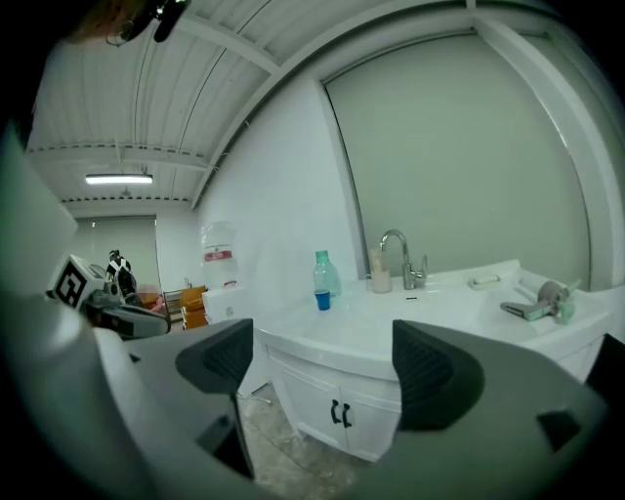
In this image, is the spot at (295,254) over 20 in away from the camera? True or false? True.
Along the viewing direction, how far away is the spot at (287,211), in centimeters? 106.4 cm.
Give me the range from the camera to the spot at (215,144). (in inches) 71.6 in.
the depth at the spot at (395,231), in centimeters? 53.4 cm.
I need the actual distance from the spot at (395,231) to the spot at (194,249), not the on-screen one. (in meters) 4.486 m.
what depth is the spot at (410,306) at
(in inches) 17.3 in.
